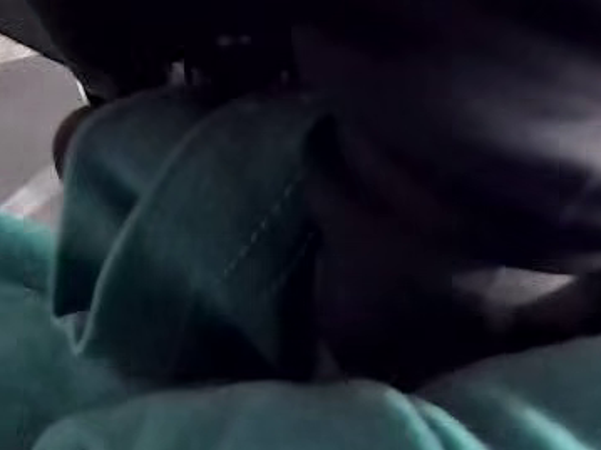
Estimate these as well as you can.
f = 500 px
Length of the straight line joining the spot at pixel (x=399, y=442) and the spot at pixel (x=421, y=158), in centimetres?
Just about 3.7 centimetres.
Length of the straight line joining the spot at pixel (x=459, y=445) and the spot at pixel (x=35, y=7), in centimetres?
Just about 8.3 centimetres.
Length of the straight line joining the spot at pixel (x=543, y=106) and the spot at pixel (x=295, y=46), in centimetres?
Just about 3.3 centimetres.
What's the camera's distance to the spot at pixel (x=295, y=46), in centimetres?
Somewhere near 7.2 centimetres.
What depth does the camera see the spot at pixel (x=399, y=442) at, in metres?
About 0.058 metres from the camera.
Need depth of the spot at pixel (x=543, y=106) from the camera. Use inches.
It's 2.4 inches away.
